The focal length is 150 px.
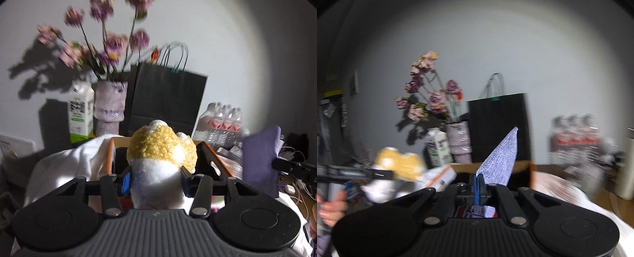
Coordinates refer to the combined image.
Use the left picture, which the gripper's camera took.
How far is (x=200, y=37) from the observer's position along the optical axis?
520 millimetres

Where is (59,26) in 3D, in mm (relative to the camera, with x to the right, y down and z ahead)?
(-441, -476, 426)

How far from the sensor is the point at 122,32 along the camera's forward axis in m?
0.488

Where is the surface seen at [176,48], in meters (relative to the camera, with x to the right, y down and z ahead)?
(0.079, -0.347, 0.539)

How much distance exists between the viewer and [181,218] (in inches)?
2.19

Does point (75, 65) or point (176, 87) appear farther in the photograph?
point (176, 87)

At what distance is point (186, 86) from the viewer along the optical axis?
51.3cm

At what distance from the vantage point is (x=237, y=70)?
1.947 ft

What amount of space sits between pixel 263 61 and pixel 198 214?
34.05 inches

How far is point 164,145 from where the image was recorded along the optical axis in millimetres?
131

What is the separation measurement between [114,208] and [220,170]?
15.87 inches

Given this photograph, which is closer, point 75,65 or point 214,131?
point 75,65

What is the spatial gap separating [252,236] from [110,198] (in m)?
0.069

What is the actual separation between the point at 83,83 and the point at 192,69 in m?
0.439

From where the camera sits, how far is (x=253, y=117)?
0.713 m

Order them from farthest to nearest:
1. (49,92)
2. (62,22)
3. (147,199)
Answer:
(49,92), (62,22), (147,199)

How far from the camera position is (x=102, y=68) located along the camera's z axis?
17.41 inches
